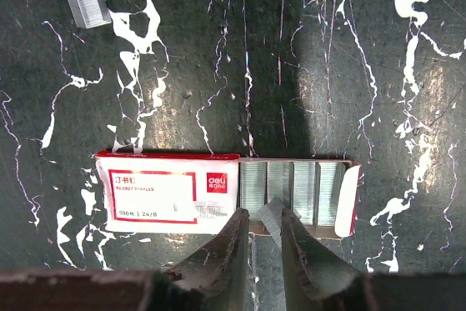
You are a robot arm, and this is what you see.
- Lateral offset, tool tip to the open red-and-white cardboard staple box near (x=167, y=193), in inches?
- left by 1.9 in
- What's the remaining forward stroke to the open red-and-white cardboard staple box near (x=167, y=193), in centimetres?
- 1.5 cm
